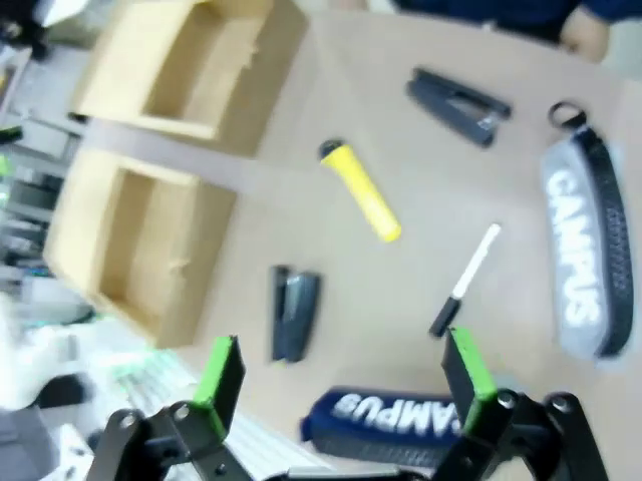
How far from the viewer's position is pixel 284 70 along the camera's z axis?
0.482 m

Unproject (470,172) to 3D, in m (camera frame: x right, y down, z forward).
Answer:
(0.164, -0.083, 0.371)

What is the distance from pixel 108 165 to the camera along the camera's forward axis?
0.526 meters

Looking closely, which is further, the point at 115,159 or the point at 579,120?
the point at 115,159

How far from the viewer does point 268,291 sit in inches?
18.49

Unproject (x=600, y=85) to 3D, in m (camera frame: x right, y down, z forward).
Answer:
(0.328, -0.192, 0.306)

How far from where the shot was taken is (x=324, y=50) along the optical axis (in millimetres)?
468

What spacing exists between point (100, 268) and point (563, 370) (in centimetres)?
64.9

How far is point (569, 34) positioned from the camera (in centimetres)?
37.0

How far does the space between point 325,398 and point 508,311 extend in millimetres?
219

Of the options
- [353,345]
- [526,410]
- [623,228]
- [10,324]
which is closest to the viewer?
[526,410]

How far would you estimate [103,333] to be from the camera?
2.392ft

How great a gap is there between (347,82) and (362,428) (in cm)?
41.3

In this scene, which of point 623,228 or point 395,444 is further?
point 395,444

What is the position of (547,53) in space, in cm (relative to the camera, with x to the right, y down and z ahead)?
(27.4, -23.7, 33.7)

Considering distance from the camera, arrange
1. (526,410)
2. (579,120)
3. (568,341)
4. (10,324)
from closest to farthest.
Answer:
(526,410), (579,120), (568,341), (10,324)

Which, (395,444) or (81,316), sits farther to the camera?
(81,316)

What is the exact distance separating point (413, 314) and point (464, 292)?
61 millimetres

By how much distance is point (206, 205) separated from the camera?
0.448 m

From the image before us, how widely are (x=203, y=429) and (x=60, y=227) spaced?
2.292 ft

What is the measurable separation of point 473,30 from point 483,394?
454 millimetres

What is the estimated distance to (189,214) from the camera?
43.4 cm

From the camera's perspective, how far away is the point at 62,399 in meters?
1.831
